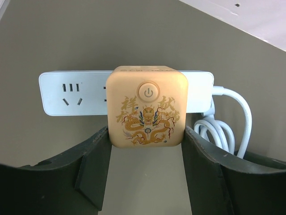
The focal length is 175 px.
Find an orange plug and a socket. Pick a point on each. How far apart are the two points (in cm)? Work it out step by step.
Orange plug: pixel (147, 105), depth: about 12.2 cm
Socket: pixel (71, 94), depth: about 17.0 cm
Difference in the image plane: about 7.4 cm
Depth difference = 17.0 - 12.2 = 4.8 cm
Distance = sqrt(difference in the image plane^2 + depth difference^2) = sqrt(7.4^2 + 4.8^2) = 8.8 cm
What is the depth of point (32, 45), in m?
0.229
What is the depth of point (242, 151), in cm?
23.2
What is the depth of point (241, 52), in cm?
29.5
